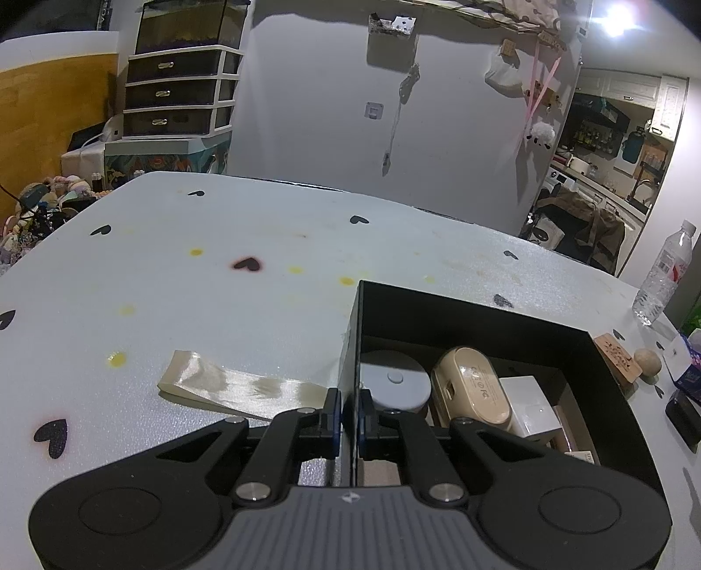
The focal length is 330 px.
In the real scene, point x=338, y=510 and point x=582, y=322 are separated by 46 cm, point to point.
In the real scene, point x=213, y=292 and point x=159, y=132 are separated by 83 cm, point to point.
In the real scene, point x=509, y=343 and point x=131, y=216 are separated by 46 cm, point to point.
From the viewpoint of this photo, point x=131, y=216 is 35 cm away.
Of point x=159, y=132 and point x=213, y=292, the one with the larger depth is point x=159, y=132.
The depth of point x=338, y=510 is 5 cm.
